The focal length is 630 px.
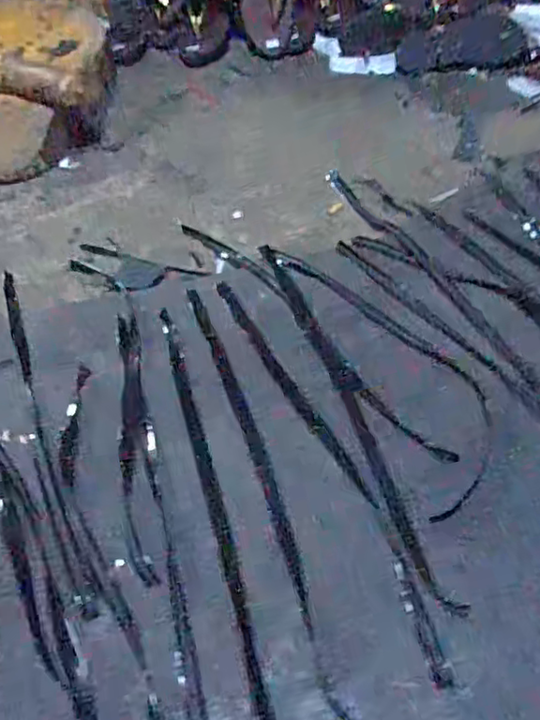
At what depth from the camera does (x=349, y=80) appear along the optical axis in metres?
1.161

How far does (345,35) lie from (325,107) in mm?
213

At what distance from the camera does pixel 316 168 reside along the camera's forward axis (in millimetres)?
963

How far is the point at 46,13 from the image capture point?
1129 millimetres

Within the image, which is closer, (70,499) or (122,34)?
(70,499)

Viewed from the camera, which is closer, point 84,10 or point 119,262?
point 119,262

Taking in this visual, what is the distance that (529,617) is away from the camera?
0.496m

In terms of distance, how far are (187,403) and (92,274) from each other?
0.266m

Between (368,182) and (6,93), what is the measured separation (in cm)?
57.9

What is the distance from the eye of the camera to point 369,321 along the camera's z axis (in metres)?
0.726

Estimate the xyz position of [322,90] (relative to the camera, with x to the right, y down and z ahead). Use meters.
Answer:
(0.096, -0.488, 1.142)

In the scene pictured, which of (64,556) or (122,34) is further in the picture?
(122,34)

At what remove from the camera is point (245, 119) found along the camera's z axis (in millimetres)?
1094

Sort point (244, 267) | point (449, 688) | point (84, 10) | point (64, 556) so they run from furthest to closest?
point (84, 10) > point (244, 267) > point (64, 556) > point (449, 688)

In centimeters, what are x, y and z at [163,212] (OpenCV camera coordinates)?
(-15.3, -21.2, 90.0)

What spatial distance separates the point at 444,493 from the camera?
57.5cm

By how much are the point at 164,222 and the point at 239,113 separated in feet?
1.105

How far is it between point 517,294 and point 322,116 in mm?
521

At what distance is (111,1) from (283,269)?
0.742m

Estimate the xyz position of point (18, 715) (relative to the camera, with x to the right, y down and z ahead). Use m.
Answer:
(-0.191, 0.269, 0.470)

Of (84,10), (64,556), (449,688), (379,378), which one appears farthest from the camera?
(84,10)

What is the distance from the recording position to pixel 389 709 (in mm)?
484

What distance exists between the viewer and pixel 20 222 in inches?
35.17
